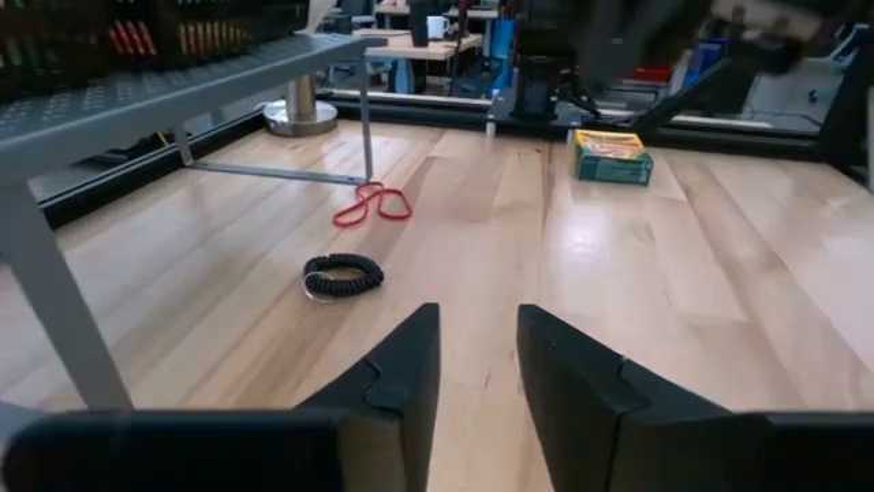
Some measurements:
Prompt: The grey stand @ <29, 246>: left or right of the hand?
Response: Left.

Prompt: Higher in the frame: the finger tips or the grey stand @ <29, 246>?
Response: The grey stand @ <29, 246>.

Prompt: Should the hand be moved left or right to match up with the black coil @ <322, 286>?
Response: Left.

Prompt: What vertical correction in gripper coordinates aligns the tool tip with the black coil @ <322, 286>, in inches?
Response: 2.6 inches down.

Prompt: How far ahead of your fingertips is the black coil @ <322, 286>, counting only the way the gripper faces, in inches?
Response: 6.5 inches.

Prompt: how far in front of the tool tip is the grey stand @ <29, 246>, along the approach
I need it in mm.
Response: 36 millimetres.

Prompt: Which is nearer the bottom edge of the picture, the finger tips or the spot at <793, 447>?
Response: The spot at <793, 447>.

